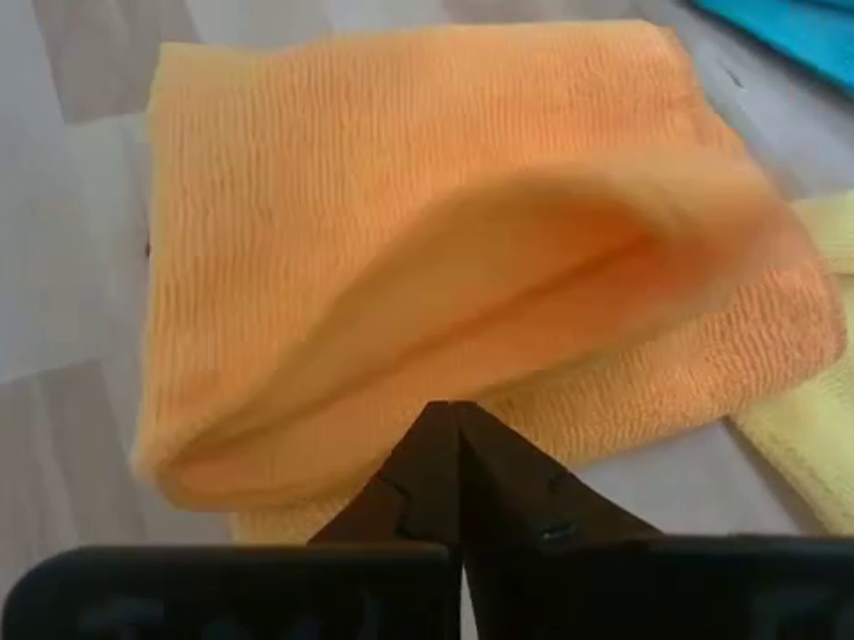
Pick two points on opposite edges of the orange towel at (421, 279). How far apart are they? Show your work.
Actual size: about 16.7 cm
Edge pixels: (150, 297), (816, 254)
Size in pixels = sqrt((816 - 150)^2 + (297 - 254)^2) = 667 px
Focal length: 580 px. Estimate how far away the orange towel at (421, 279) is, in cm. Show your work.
Distance from the camera = focal length * actual size / size in pixels = 580 * 16.7 / 667 = 14.5 cm
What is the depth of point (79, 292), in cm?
14.7
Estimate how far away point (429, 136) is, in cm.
15.3
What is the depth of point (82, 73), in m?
0.176
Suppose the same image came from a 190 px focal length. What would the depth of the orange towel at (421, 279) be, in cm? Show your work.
Distance from the camera = focal length * actual size / size in pixels = 190 * 16.7 / 667 = 4.8 cm
